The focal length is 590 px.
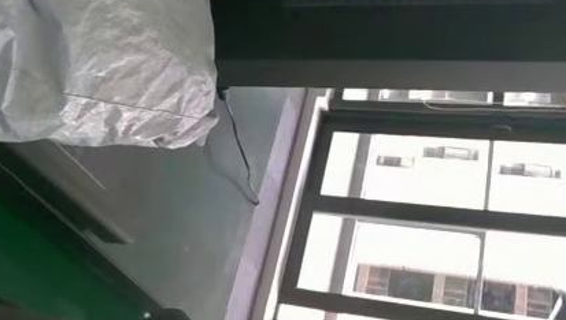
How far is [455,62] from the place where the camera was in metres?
0.387

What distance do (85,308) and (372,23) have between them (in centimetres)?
34.4

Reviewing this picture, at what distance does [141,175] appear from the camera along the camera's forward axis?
444mm

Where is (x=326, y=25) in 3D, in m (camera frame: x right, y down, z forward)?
(0.030, -0.095, 0.427)

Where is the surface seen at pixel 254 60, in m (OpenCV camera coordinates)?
(-0.021, -0.071, 0.431)

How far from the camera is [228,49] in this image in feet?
1.449

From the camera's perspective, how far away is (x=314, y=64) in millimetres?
418

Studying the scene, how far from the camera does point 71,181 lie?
36.6cm

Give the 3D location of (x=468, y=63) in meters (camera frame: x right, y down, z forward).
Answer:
(0.117, -0.061, 0.386)

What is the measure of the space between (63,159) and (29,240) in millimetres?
123

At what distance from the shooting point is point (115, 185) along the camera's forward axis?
0.411 m

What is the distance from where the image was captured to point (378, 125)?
8.939 feet

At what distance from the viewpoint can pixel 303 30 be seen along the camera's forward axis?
0.430 meters

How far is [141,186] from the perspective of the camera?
445mm
